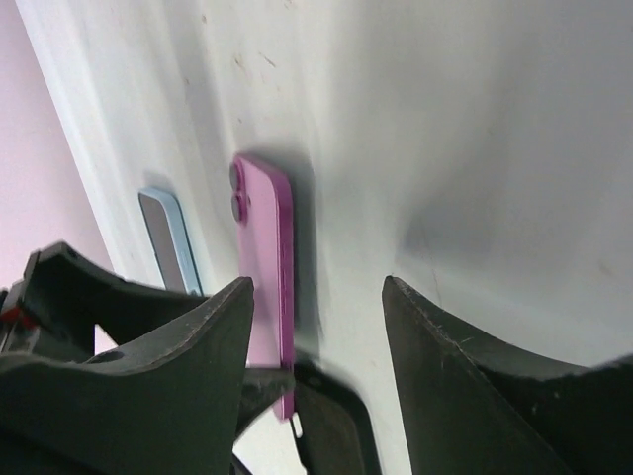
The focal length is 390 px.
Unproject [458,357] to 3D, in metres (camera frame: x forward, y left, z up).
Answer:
(0.071, -0.026, -0.023)

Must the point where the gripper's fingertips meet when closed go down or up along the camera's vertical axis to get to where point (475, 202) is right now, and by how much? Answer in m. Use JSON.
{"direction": "up", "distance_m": 0.027}

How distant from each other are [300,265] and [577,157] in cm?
14.8

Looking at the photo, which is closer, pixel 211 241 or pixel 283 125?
pixel 283 125

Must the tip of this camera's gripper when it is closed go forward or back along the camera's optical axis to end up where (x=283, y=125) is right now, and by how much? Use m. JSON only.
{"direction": "forward", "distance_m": 0.046}

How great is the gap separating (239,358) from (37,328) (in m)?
0.115

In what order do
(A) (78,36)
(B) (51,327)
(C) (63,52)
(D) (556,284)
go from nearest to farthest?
(D) (556,284) → (B) (51,327) → (A) (78,36) → (C) (63,52)

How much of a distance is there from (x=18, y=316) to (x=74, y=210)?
600 millimetres

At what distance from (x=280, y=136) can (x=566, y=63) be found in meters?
0.131

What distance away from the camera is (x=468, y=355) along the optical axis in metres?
0.071

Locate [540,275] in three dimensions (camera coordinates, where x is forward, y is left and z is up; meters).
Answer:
(0.122, -0.072, -0.014)

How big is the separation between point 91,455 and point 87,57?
0.460 meters

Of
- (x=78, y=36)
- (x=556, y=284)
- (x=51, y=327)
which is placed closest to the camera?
(x=556, y=284)

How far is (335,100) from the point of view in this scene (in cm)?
16.4

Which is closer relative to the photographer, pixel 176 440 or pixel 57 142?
pixel 176 440

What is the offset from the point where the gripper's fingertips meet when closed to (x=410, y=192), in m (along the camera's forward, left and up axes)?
(0.000, -0.038, 0.033)

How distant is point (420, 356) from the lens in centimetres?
9.2

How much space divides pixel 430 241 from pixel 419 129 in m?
0.043

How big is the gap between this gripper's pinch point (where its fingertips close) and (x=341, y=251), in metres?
0.046

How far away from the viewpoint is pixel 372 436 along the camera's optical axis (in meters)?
0.223

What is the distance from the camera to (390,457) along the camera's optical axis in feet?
0.715

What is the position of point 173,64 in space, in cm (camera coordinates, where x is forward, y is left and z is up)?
(26.4, 9.7, 11.5)

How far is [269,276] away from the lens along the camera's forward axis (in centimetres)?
21.0

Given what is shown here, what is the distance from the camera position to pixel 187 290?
1.167 feet

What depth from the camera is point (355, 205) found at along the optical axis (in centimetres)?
17.5

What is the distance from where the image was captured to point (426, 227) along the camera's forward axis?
149mm
